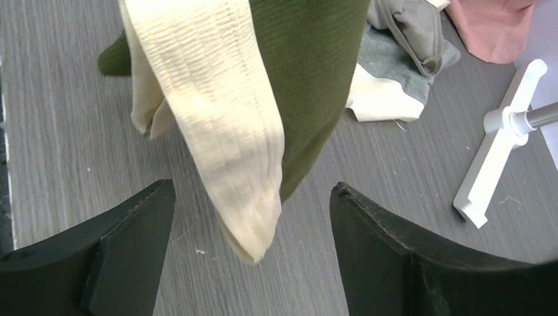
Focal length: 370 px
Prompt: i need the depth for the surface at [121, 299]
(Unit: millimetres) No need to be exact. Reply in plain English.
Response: The depth of the surface at [121, 299] is 95 mm.

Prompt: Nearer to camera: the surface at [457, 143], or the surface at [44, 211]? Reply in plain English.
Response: In this photo, of the surface at [457, 143] and the surface at [44, 211], the one closer to the camera is the surface at [44, 211].

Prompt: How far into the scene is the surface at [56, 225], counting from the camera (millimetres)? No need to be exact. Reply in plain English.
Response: Along the camera's viewing axis, the surface at [56, 225] is 227 mm out.

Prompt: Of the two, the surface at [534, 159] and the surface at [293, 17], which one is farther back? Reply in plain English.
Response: Between the surface at [534, 159] and the surface at [293, 17], the object deeper in the scene is the surface at [534, 159].

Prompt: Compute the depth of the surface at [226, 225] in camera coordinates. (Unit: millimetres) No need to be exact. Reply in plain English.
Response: The z-distance from the camera to the surface at [226, 225] is 155 mm.

